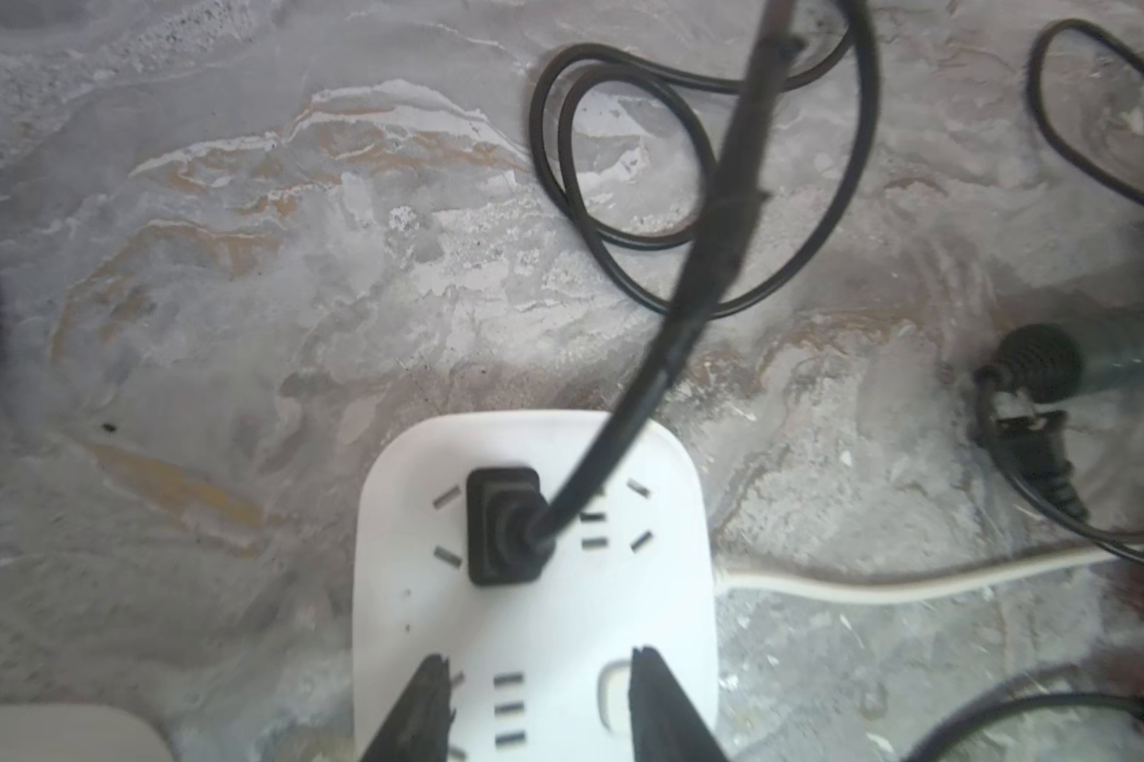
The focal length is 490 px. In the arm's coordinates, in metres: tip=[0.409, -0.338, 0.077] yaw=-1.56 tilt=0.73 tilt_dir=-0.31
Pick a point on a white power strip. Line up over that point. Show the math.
White power strip: pixel (536, 645)
Spot straight below the gripper: (511, 639)
Gap right in the picture ≈ 0.007 m
Gap up in the picture ≈ -0.002 m
Picture right, in the arm's axes = (cos(yaw), sin(yaw)) = (cos(-1.56), sin(-1.56)) = (0.011, -1.000)
Picture up, in the arm's axes = (-sin(yaw), cos(yaw)) = (1.000, 0.011)
Move = gap right × picture right + gap up × picture up = 0.007 × (0.011, -1.000) + (-0.002) × (1.000, 0.011) = (-0.002, -0.007) m
Target = tip + move = (0.409, -0.338) + (-0.002, -0.007) = (0.407, -0.345) m
Distance to move = √((-0.002)² + (-0.007)²) = 0.007 m
Lined up before the move (within 0.02 m)? 0.007 < 0.02, so yes
